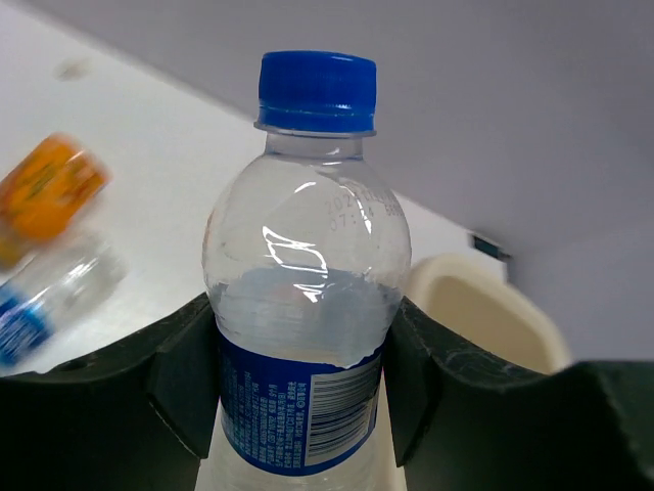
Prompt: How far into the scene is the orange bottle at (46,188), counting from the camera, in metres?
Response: 0.336

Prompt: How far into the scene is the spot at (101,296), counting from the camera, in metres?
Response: 0.392

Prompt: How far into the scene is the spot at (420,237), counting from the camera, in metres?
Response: 0.708

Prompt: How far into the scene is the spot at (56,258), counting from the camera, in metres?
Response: 0.343

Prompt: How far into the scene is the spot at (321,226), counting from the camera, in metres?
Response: 0.096

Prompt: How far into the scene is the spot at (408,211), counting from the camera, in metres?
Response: 0.710

